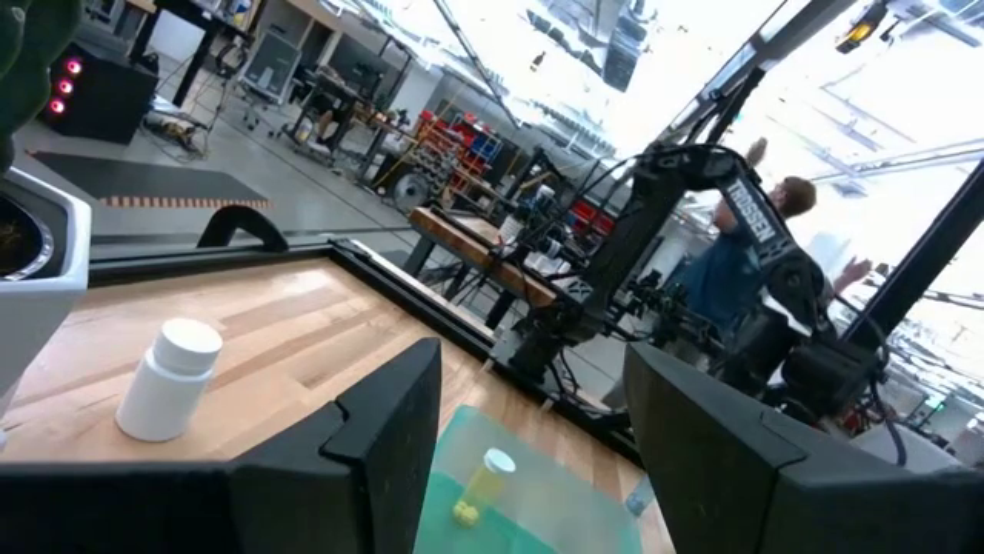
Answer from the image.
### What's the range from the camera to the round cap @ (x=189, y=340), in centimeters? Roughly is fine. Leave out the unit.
31

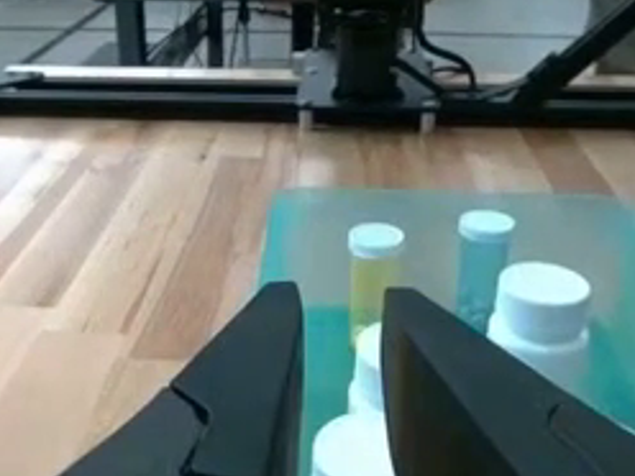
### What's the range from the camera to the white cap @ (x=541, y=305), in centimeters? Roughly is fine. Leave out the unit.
33

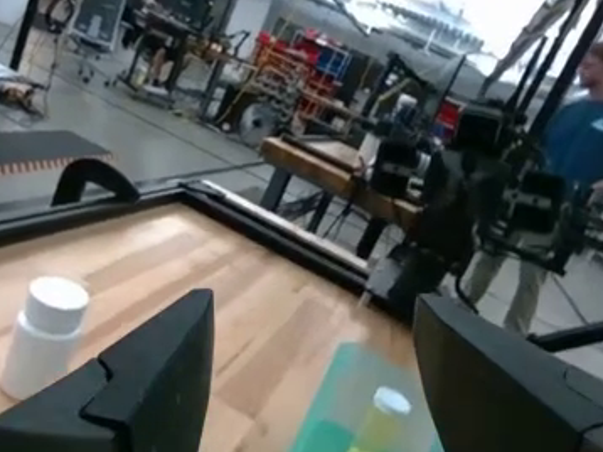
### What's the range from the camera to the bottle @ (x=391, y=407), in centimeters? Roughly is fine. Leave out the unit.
40

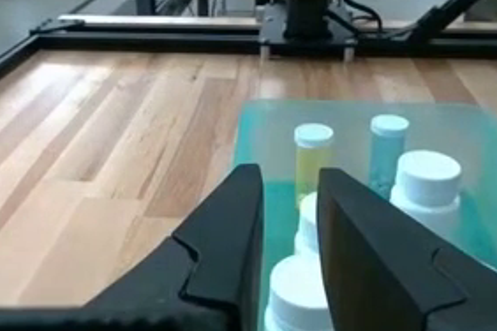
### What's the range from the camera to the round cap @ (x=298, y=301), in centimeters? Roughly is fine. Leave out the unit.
24

